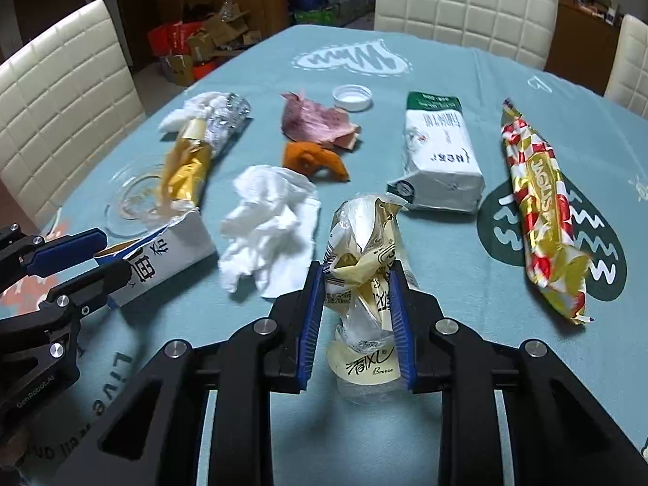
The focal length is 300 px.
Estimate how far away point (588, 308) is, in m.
0.14
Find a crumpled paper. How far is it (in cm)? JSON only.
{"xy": [317, 122], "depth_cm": 25.7}
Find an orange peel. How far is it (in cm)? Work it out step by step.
Position in the image: (315, 160)
Endpoints: (284, 149), (348, 173)
Apparent size = √((348 − 284)² + (173 − 149)²) = 68 px
Physical size ≈ 5.0 cm
Depth = focal length × physical size / apparent size = 300 × 5.0 / 68 = 22.1 cm
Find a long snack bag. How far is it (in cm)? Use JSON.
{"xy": [545, 211], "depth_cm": 17.5}
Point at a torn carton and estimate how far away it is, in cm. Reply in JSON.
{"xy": [164, 259], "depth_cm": 14.2}
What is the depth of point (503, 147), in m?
0.25
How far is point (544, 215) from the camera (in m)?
0.17
